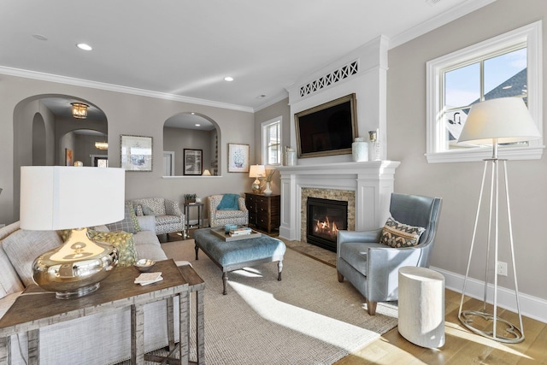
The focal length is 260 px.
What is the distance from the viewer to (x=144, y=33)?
119 inches

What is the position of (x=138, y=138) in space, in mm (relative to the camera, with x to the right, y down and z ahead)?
(-2629, -851, 4996)

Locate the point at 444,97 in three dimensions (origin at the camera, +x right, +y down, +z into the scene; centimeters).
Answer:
(184, -92, 276)

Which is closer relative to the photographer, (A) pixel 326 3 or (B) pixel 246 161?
(A) pixel 326 3

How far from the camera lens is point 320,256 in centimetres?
370

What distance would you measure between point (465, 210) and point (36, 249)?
3463 mm

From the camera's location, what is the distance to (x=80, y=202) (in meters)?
1.07

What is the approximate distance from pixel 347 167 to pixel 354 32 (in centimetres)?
164

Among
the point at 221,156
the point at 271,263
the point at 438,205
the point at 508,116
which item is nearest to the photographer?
the point at 508,116

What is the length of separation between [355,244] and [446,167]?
1256mm

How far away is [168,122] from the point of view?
7.78 m

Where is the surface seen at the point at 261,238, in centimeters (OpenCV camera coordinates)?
(-14, 65, 298)

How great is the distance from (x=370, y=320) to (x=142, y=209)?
393 centimetres

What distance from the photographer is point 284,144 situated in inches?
205

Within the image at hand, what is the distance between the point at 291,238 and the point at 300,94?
8.43 ft

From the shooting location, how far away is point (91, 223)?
42.9 inches

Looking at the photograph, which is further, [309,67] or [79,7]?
[309,67]

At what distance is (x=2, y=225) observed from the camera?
12.3 ft

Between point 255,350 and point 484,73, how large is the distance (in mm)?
3171

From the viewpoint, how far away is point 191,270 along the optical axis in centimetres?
158

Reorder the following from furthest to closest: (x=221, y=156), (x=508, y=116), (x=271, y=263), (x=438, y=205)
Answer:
(x=221, y=156)
(x=271, y=263)
(x=438, y=205)
(x=508, y=116)

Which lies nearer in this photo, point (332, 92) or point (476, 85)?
point (476, 85)

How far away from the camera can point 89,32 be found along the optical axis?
2975 millimetres
